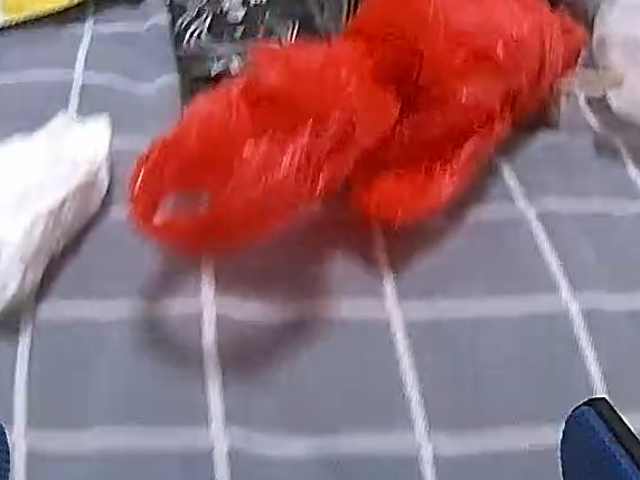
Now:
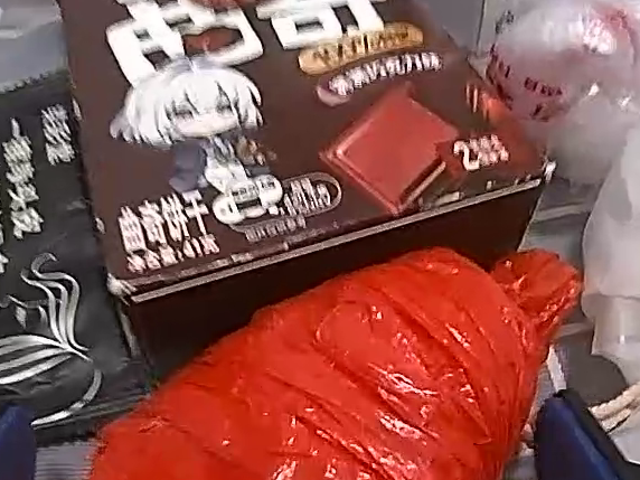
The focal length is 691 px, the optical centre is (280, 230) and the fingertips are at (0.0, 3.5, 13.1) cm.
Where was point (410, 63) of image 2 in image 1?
out of view
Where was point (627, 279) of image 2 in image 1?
[616, 31]
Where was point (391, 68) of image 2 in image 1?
out of view
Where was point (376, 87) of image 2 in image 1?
out of view
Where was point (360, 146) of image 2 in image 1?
out of view
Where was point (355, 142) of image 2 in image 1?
out of view
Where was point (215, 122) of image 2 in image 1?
out of view
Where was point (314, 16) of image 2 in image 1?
out of view
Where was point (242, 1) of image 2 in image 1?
out of view
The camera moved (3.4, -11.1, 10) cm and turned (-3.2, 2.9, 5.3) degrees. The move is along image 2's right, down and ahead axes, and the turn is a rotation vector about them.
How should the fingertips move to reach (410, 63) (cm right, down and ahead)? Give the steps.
In image 1: out of view, so can't triangulate
Estimated depth: about 15.1 cm
Right of the camera: about 2.9 cm
Down from the camera: about -3.8 cm
Offset = (right, down, depth) - fingertips = (2.9, -3.8, 15.1) - (0.0, 3.5, 13.1) = (2.9, -7.3, 2.0) cm
Between the fingers? no
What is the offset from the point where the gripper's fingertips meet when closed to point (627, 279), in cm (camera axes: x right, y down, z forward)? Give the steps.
In image 1: (616, 31)
Lens distortion: too large to triangulate
Estimated depth: about 13.7 cm
Right of the camera: about 7.6 cm
Down from the camera: about 1.1 cm
Offset = (right, down, depth) - fingertips = (7.6, 1.1, 13.7) - (0.0, 3.5, 13.1) = (7.6, -2.4, 0.6) cm
Between the fingers? no
